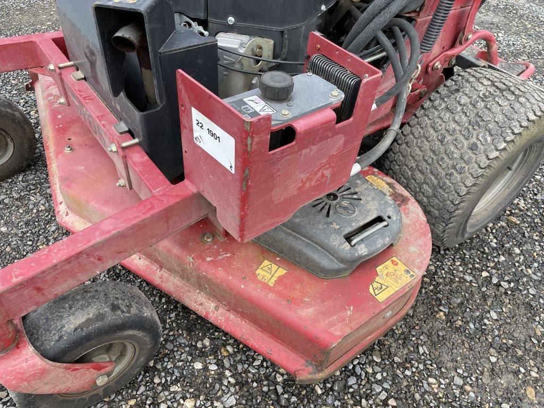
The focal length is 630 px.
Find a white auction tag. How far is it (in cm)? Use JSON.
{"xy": [213, 140], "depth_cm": 140.4}
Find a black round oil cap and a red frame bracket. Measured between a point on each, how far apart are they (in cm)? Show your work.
Black round oil cap: pixel (276, 85), depth ≈ 139.7 cm
Red frame bracket: pixel (281, 166), depth ≈ 143.2 cm
Difference across the image ≈ 17.9 cm
Depth difference = 143.2 - 139.7 = 3.5 cm
Straight-line distance = √(difference across the image² + depth difference²) = √(17.9² + 3.5²) = 18.2 cm
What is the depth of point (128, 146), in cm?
173.0
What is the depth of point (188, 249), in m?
1.835
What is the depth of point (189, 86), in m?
1.383
